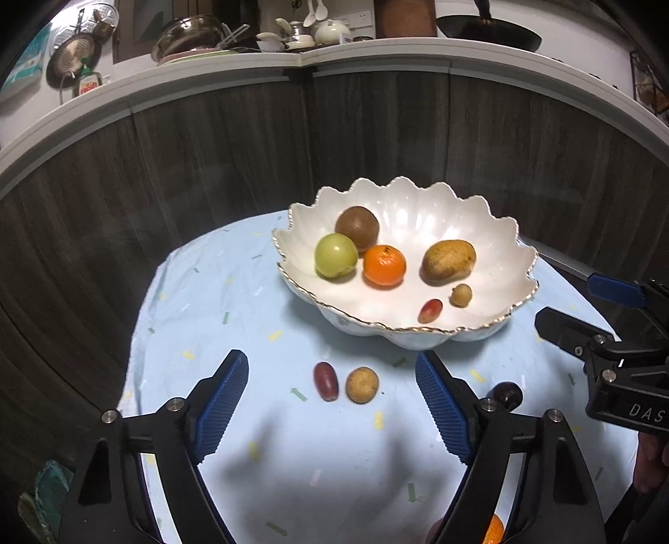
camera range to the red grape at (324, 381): 189 millimetres
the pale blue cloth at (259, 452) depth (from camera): 155 millimetres
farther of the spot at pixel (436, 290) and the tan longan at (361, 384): the spot at pixel (436, 290)
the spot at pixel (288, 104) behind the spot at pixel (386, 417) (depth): 351 millimetres
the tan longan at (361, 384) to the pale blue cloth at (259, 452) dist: 93 millimetres
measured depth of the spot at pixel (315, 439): 164 millimetres
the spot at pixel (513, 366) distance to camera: 186 millimetres
